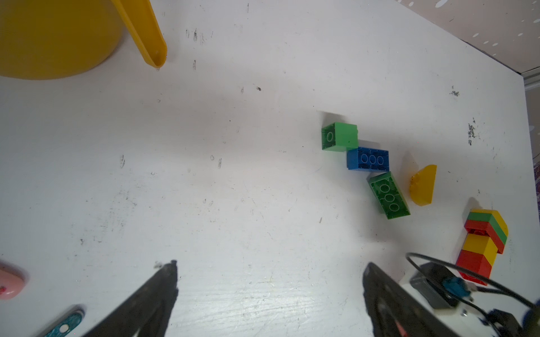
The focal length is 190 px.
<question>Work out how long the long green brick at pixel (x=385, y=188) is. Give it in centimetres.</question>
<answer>Approx. 7.0 cm</answer>
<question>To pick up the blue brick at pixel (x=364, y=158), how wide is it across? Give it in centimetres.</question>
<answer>Approx. 3.3 cm</answer>
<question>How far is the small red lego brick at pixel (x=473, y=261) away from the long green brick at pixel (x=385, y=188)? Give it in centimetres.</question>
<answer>Approx. 23.8 cm</answer>
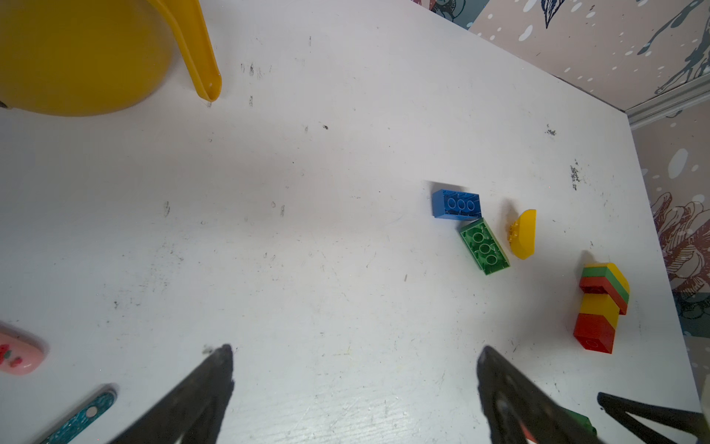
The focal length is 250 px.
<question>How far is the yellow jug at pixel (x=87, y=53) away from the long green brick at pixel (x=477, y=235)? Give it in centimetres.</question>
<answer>Approx. 39.5 cm</answer>
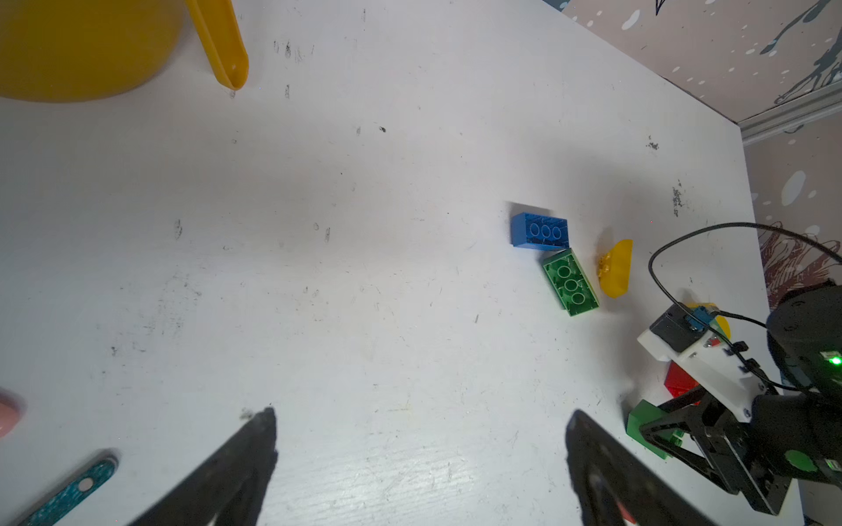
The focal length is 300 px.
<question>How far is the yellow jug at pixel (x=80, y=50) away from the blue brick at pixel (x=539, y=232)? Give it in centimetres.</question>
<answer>Approx. 35.4 cm</answer>
